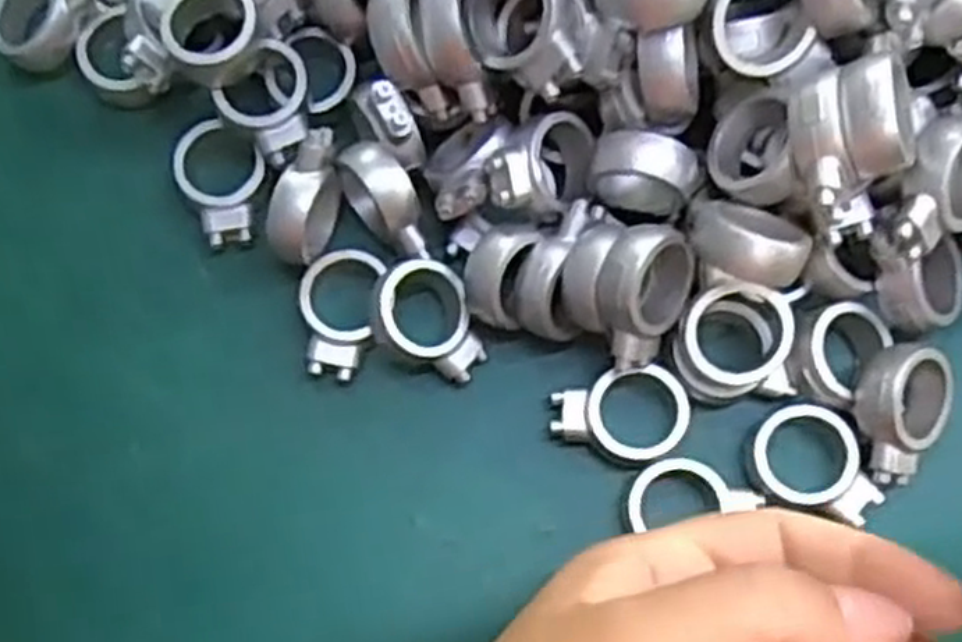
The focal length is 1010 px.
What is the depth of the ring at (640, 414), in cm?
26.2
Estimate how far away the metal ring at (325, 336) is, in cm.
26.9
